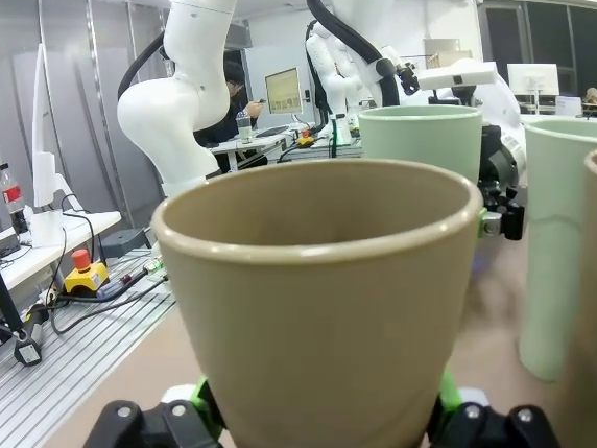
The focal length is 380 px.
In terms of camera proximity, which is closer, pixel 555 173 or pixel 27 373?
pixel 555 173

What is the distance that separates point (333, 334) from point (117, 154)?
428.1cm

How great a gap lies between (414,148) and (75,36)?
159.14 inches

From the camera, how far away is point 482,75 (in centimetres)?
30.0

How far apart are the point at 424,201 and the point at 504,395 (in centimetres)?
18.6

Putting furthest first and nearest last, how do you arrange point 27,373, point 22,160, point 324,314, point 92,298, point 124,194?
1. point 124,194
2. point 22,160
3. point 92,298
4. point 27,373
5. point 324,314

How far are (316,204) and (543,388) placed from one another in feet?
0.69

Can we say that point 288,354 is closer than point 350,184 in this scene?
Yes

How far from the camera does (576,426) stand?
10.6 cm

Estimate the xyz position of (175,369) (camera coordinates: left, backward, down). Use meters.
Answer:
(0.103, -0.284, 0.121)

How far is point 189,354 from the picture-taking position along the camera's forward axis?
30.1 centimetres

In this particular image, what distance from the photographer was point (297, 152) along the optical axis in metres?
2.30

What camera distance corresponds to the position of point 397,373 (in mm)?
70

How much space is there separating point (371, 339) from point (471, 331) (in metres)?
0.25

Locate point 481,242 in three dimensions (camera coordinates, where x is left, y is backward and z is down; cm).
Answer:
(-22.2, -41.4, 2.1)

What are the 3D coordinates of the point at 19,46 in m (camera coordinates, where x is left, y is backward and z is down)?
(2.477, -2.376, -1.609)

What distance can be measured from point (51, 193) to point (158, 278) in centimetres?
37.8

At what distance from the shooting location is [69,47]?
114.60 inches

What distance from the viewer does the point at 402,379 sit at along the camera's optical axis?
0.07 m

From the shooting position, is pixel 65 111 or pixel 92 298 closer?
pixel 92 298

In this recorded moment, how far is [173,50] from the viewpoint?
56.0 centimetres

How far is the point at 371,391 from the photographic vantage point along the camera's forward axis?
0.230 ft

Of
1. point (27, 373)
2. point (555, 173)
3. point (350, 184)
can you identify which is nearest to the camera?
point (350, 184)
